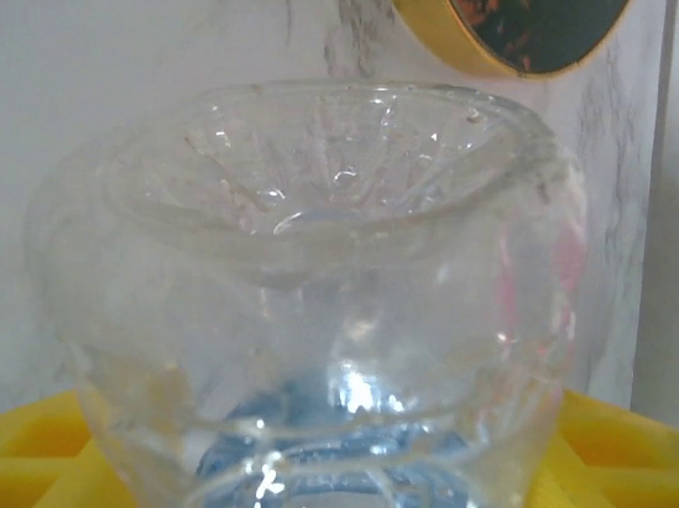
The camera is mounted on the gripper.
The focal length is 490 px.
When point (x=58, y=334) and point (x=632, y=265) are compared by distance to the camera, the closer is point (x=58, y=334).
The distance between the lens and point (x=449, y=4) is 13.9 centimetres.
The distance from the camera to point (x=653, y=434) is 6.9 centimetres.
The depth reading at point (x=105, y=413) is 7.2 centimetres.
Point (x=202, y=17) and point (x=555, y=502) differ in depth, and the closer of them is point (x=555, y=502).
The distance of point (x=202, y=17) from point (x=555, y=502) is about 11.9 centimetres.
